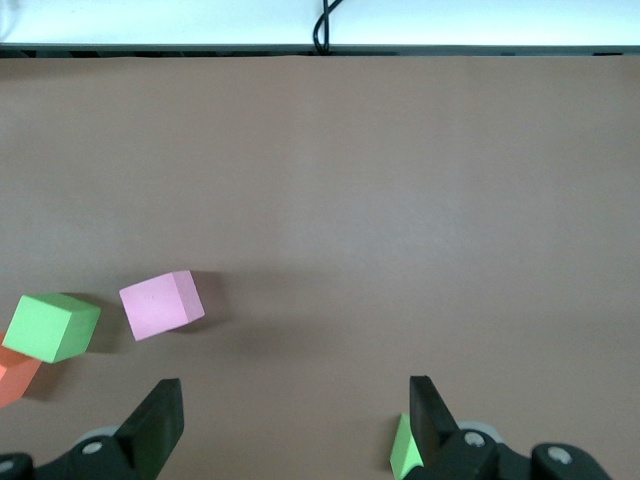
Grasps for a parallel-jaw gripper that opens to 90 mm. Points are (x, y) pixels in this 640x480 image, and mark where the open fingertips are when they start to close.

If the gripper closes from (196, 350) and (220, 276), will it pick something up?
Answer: No

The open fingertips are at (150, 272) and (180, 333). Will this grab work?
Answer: Yes

